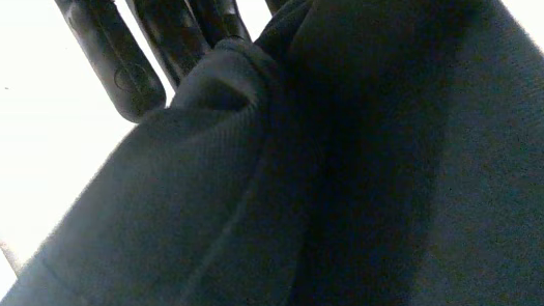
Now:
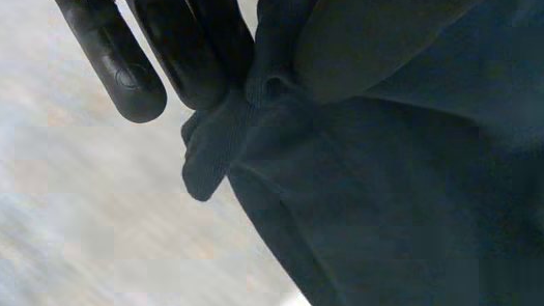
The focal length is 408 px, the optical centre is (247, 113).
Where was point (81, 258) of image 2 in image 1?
[73, 188]
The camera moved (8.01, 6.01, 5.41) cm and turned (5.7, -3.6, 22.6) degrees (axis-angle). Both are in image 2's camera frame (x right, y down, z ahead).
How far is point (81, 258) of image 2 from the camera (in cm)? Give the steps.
Match in image 1: (73, 188)
Lens distortion: small
Corrected for the turn = (73, 188) rotated by (-5.7, 3.6, -22.6) degrees = (147, 285)
Parallax in x = 147 - 81 = 66 px
Pixels from centre = 147 - 247 = -100 px
Depth = (focal length * move right - pixels from centre * move ahead) / parallax = (408 * 8.01 - (-100) * 5.41) / 66 = (3268.08 - (-541)) / 66 = 3809.08 / 66 = 57.7 cm
